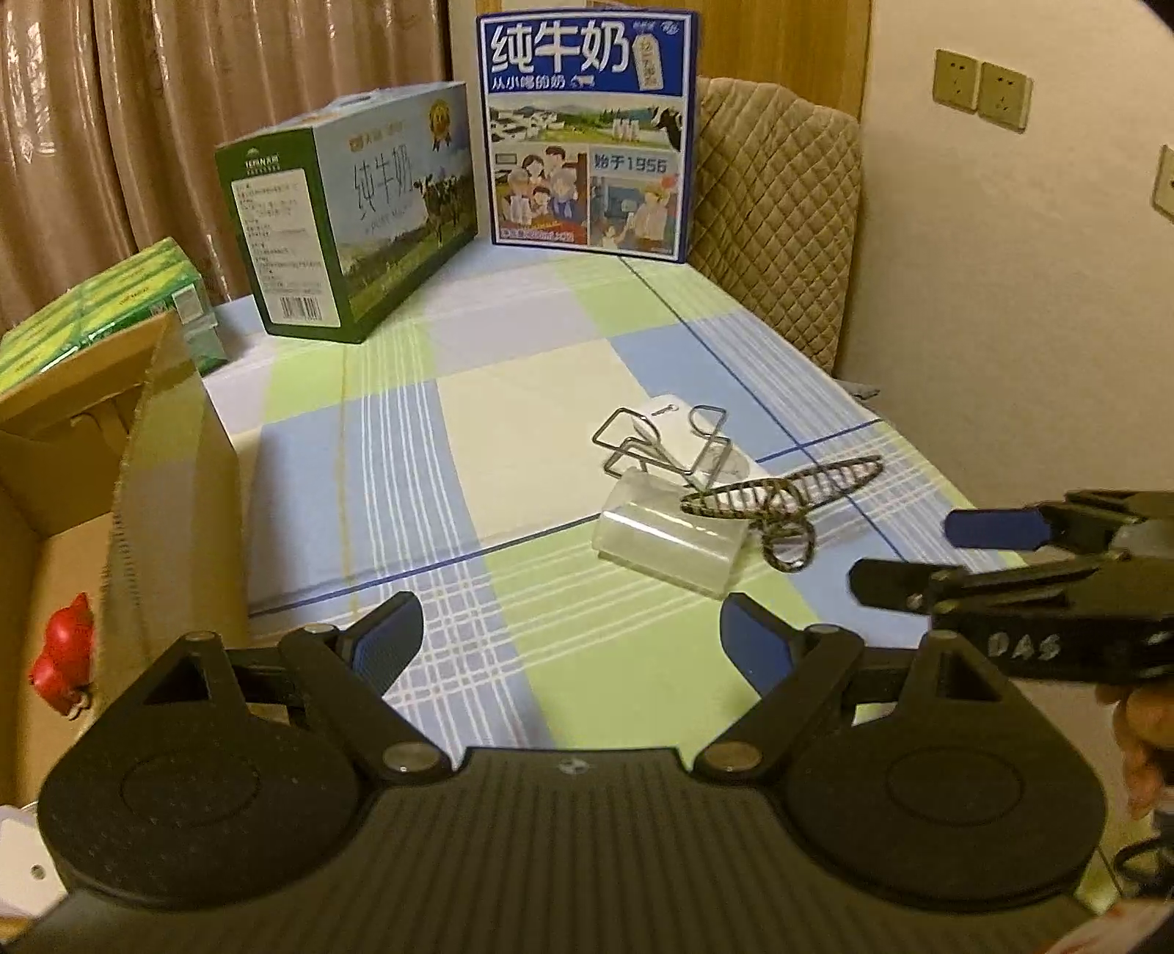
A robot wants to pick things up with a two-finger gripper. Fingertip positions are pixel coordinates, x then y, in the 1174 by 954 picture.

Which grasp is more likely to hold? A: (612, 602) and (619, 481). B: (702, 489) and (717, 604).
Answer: B

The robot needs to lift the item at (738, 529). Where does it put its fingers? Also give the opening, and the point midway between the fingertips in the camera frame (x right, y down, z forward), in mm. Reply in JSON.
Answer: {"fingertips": [[663, 605], [678, 479]], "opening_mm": 87, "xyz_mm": [52, 37, 290]}

